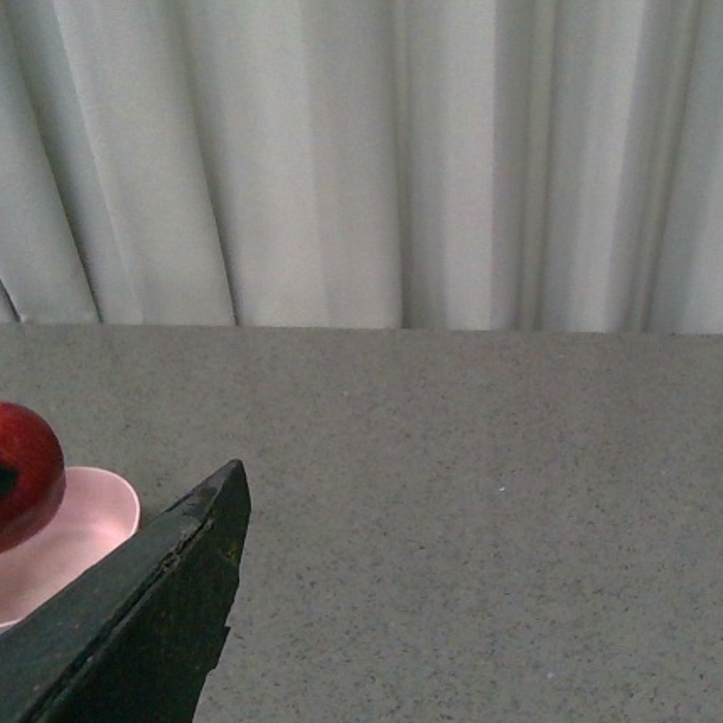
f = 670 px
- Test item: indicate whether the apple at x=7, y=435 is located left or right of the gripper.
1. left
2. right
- 1
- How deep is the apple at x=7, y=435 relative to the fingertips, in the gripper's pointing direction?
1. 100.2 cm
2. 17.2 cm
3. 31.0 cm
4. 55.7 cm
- 2
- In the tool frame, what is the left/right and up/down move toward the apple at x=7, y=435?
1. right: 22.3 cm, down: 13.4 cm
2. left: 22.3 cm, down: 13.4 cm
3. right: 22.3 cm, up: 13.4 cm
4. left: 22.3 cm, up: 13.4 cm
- 2
